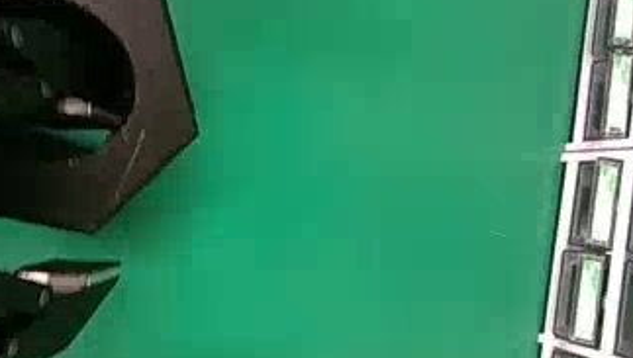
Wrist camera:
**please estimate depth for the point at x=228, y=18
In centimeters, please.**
24.8

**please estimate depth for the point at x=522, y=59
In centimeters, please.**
35.8

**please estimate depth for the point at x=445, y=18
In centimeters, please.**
31.3

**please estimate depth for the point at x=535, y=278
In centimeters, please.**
36.6

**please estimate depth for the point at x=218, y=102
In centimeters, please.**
24.4

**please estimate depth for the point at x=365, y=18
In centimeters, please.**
28.1

